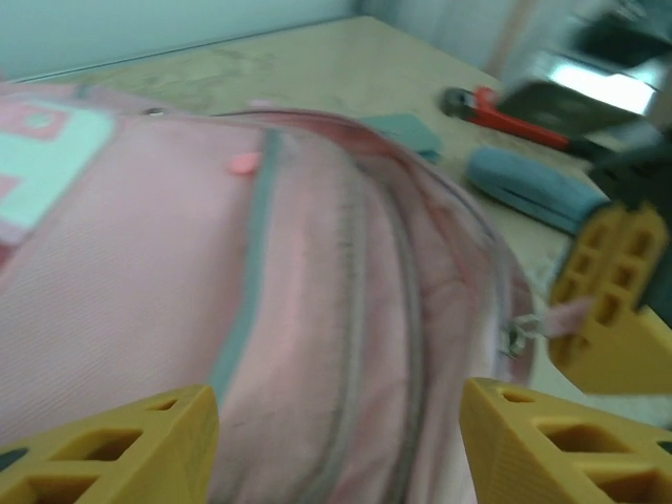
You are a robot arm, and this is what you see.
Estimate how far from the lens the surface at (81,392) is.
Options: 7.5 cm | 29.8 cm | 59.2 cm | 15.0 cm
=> 15.0 cm
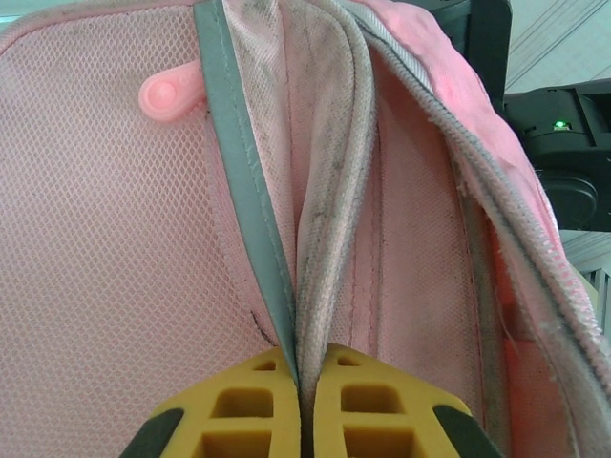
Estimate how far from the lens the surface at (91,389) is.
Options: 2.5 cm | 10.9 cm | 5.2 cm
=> 10.9 cm
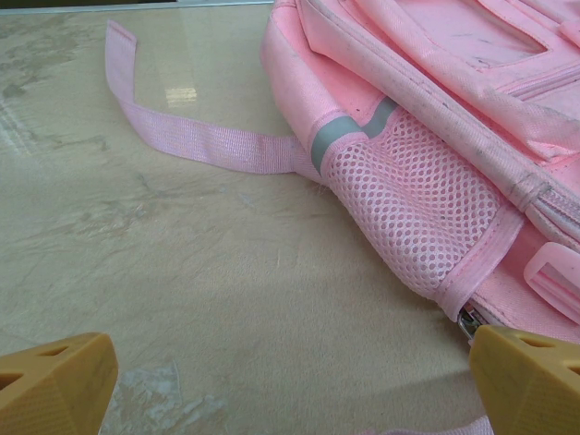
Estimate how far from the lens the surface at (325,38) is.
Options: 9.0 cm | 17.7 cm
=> 17.7 cm
